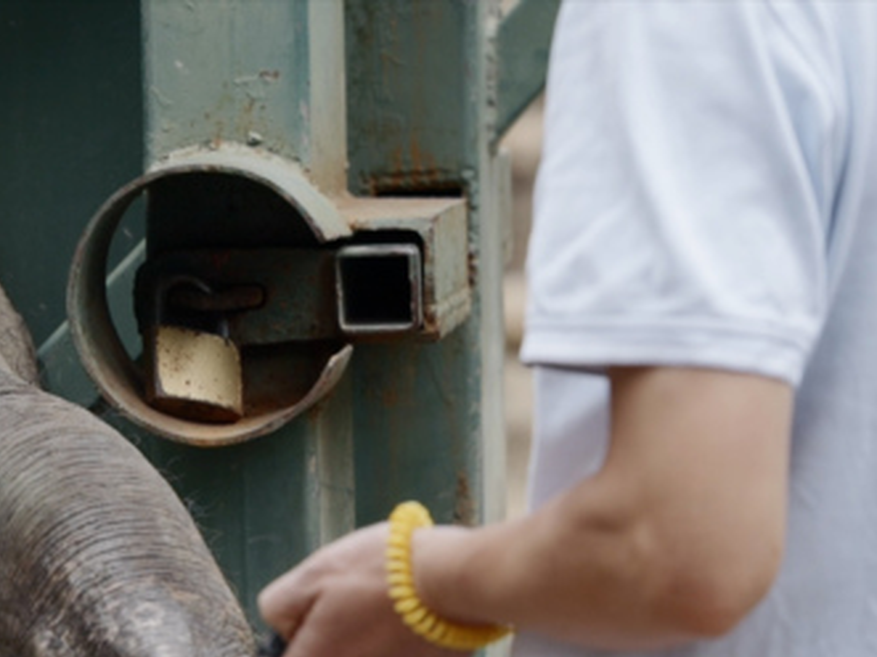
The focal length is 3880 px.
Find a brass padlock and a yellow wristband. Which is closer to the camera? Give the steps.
Brass padlock: at (192, 364), depth ≈ 213.6 cm
Yellow wristband: at (414, 602), depth ≈ 160.4 cm
Comparison: 160.4 < 213.6
Closer: yellow wristband
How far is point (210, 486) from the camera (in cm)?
219.2
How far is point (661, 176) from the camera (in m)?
1.482
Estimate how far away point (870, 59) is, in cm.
151.9
